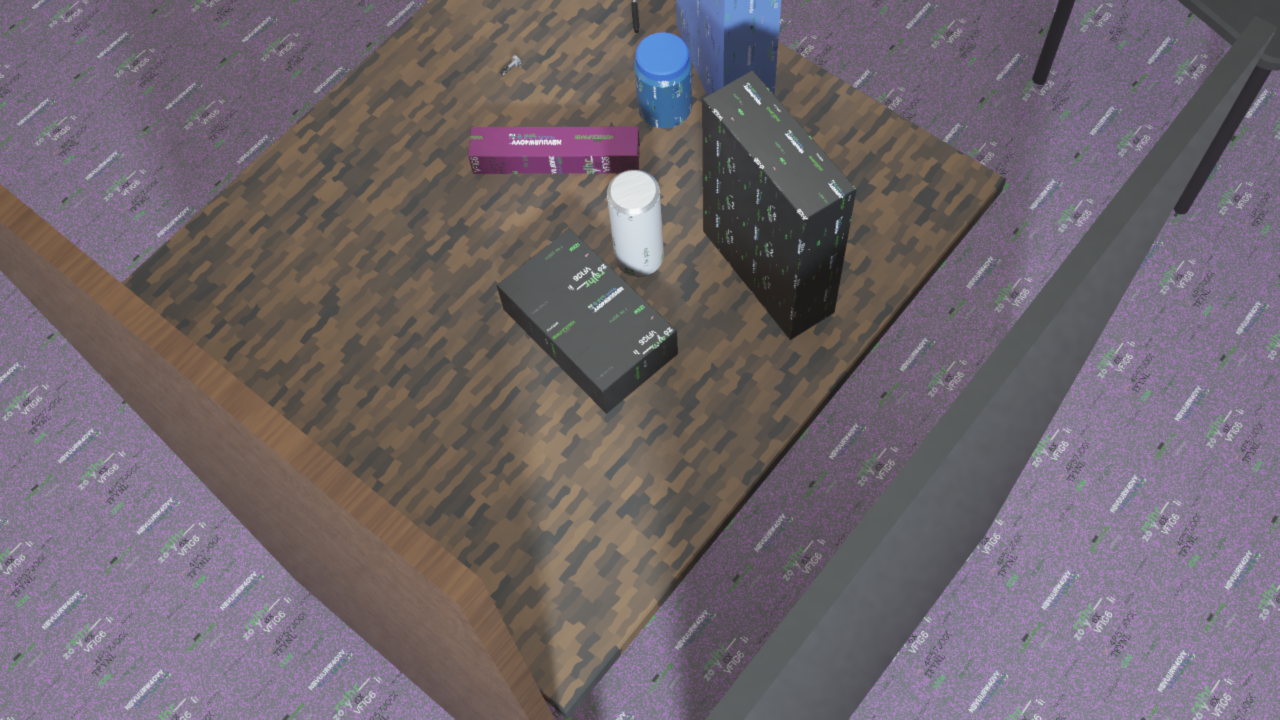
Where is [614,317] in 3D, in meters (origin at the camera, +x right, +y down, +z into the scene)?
(-0.026, -0.043, 1.380)

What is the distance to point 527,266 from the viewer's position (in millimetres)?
1411

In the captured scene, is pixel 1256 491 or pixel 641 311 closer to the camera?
pixel 641 311

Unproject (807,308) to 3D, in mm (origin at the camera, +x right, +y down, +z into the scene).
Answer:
(170, -52, 1378)

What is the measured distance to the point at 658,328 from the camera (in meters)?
1.373

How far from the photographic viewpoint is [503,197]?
1.516m

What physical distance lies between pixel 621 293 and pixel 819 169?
266 mm

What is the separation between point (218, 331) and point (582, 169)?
43.4 cm

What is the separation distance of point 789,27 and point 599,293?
5.075ft

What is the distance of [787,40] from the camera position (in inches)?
108.54

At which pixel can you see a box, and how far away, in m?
(554, 150), 1.497 m

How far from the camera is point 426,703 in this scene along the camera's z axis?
2.206 metres

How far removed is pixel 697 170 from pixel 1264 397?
136.3cm

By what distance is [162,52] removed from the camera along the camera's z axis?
281.8cm

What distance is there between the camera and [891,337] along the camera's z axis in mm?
2454

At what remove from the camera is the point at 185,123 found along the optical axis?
8.977ft

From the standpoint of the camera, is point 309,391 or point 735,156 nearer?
point 735,156
